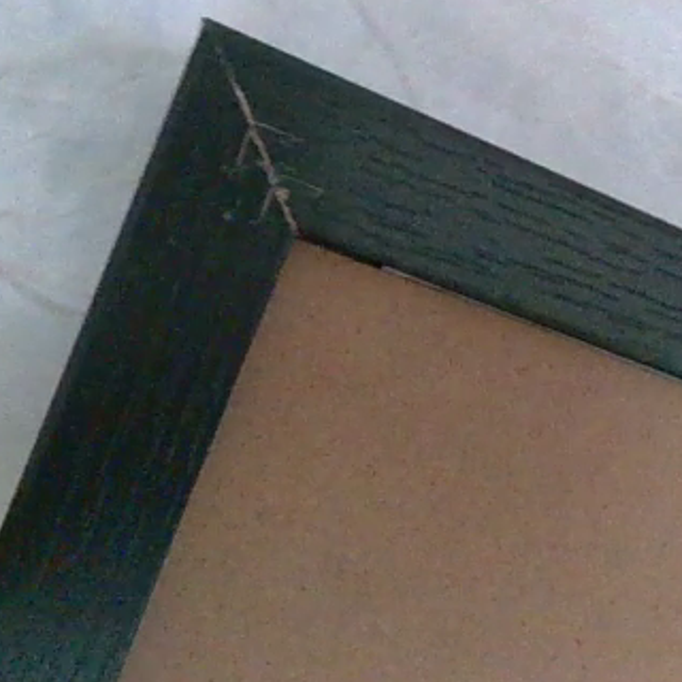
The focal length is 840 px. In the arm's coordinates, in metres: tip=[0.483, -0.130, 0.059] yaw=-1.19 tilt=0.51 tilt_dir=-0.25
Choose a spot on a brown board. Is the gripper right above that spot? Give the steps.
Brown board: at (461, 523)
Going straight down, the gripper lands at: (343, 465)
Gap right in the picture ≈ 0.018 m
Gap up in the picture ≈ -0.012 m
Picture right, in the arm's axes = (cos(yaw), sin(yaw)) = (cos(-1.19), sin(-1.19)) = (0.372, -0.928)
Picture up, in the arm's axes = (-sin(yaw), cos(yaw)) = (0.928, 0.372)
Move = gap right × picture right + gap up × picture up = 0.018 × (0.372, -0.928) + (-0.012) × (0.928, 0.372) = (-0.004, -0.021) m
Goal = tip + move = (0.483, -0.130) + (-0.004, -0.021) = (0.479, -0.151) m
Length of the move = √((-0.004)² + (-0.021)²) = 0.021 m
Lined up (within 0.02 m)? 0.021 ≥ 0.02, so no
